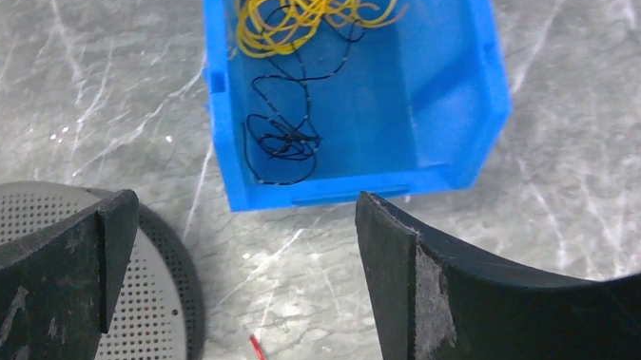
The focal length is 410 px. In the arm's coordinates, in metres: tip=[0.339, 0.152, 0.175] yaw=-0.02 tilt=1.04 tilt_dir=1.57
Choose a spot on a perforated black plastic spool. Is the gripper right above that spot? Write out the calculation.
Perforated black plastic spool: at (14, 209)
Going straight down, the gripper lands at: (260, 211)
Offset right in the image ≈ -0.151 m
Offset up in the image ≈ 0.001 m
Image right, in the arm's axes = (cos(yaw), sin(yaw)) = (cos(-0.02), sin(-0.02)) = (1.000, -0.020)
Image up, in the arm's axes = (-sin(yaw), cos(yaw)) = (0.020, 1.000)
Move = offset right * image right + offset up * image up = -0.151 * (1.000, -0.020) + 0.001 * (0.020, 1.000) = (-0.151, 0.004) m
Goal = tip + move = (0.339, 0.152) + (-0.151, 0.004) = (0.188, 0.156) m
Distance to move = sqrt((-0.151)^2 + 0.004^2) = 0.151 m
Lined up (within 0.02 m)? 0.151 >= 0.02, so no
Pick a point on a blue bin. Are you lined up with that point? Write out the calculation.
Blue bin: at (412, 110)
Going straight down, the gripper lands at: (260, 211)
Offset right in the image ≈ 0.113 m
Offset up in the image ≈ 0.077 m
Image right, in the arm's axes = (cos(yaw), sin(yaw)) = (cos(-0.02), sin(-0.02)) = (1.000, -0.020)
Image up, in the arm's axes = (-sin(yaw), cos(yaw)) = (0.020, 1.000)
Move = offset right * image right + offset up * image up = 0.113 * (1.000, -0.020) + 0.077 * (0.020, 1.000) = (0.115, 0.075) m
Goal = tip + move = (0.339, 0.152) + (0.115, 0.075) = (0.454, 0.227) m
Distance to move = sqrt(0.115^2 + 0.075^2) = 0.137 m
Lined up (within 0.02 m)? 0.137 >= 0.02, so no
